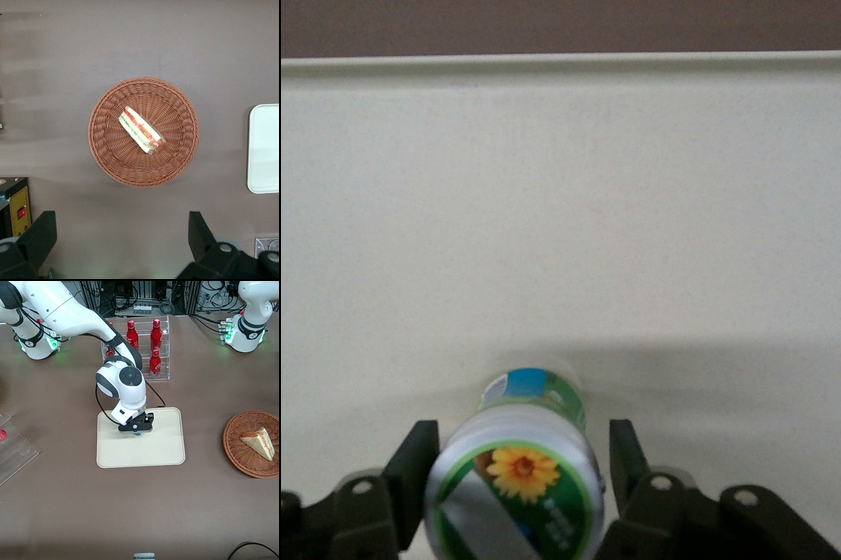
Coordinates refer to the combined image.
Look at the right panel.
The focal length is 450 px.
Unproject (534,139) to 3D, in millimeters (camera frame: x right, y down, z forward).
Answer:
(-12, -66, 210)

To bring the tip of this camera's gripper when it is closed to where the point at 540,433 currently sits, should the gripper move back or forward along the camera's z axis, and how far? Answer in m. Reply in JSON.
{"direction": "back", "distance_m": 0.023}

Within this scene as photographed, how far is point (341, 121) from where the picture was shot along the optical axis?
0.686 ft

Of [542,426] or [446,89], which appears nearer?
[542,426]

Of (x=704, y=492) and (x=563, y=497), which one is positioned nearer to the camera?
(x=563, y=497)

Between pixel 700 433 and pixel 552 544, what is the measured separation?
107 mm

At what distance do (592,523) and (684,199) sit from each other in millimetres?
143

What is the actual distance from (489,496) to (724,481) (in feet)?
0.437

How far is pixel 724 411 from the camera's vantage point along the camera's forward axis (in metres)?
0.213

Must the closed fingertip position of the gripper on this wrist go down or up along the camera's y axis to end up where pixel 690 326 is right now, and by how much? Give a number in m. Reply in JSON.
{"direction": "up", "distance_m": 0.032}

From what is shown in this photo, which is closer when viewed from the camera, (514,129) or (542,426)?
(542,426)

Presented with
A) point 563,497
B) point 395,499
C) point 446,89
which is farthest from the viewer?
point 446,89

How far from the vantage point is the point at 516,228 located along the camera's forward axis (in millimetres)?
211

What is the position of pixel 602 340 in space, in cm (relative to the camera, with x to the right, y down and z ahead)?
(1.9, 2.8, 21.2)

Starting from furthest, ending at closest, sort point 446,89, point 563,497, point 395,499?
point 446,89 > point 563,497 > point 395,499

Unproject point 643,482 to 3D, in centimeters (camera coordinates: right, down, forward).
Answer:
(1.9, 4.8, 10.5)

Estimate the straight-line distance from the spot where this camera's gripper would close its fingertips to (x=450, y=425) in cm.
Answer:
7.2

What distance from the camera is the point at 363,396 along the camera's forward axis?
212 millimetres

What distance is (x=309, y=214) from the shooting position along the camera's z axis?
8.26 inches

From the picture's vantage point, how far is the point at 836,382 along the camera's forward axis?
0.213 m

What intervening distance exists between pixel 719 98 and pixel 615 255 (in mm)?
88

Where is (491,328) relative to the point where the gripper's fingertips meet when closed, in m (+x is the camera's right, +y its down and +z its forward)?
(-0.020, -0.031, 0.057)

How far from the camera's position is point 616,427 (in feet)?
0.447

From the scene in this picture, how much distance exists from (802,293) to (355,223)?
213 mm

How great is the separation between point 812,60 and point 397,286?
0.219 m

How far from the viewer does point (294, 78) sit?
8.20 inches

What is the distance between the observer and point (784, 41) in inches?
8.29
